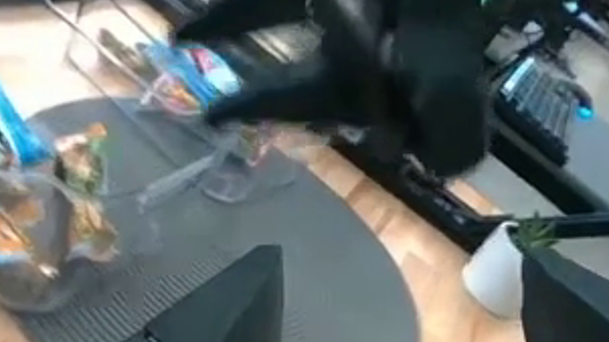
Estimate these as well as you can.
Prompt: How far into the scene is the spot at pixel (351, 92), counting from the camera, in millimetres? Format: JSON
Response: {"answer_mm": 271}

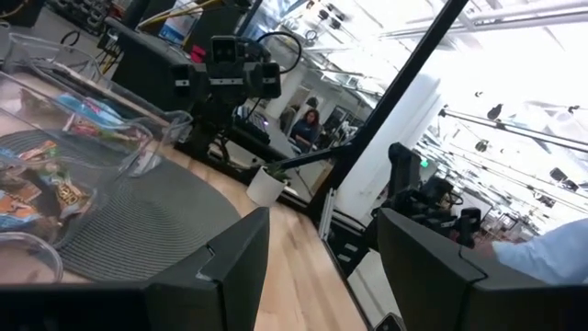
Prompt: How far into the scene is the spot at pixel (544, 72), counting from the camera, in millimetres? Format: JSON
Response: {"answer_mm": 3084}

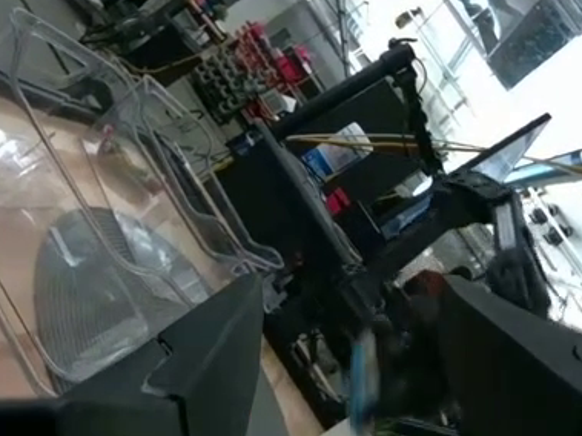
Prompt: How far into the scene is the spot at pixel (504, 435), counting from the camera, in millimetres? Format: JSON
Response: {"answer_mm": 77}

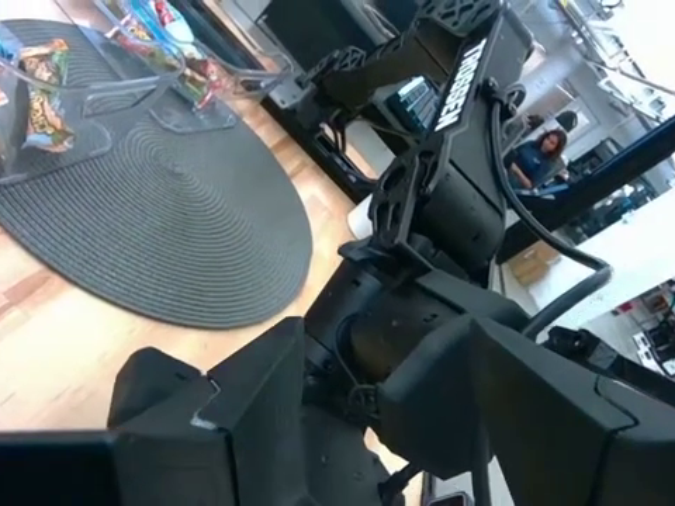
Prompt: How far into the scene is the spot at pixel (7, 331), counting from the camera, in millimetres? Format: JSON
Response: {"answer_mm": 274}

